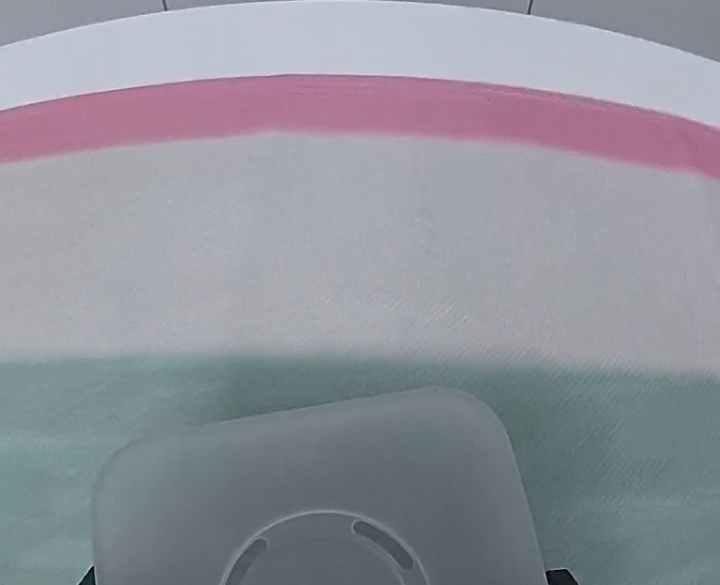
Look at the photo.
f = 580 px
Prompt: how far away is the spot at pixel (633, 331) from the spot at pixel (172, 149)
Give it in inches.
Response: Approximately 5.9 in.

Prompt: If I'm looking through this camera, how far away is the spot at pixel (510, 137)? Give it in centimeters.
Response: I'd estimate 18.6 cm.

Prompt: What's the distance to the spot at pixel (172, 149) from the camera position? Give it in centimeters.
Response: Approximately 17.8 cm.

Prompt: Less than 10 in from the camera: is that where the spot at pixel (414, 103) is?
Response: yes

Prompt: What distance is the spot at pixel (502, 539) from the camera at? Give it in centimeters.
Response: It's about 9.3 cm away.

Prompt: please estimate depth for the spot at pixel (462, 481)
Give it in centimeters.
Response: Maybe 9.8 cm.

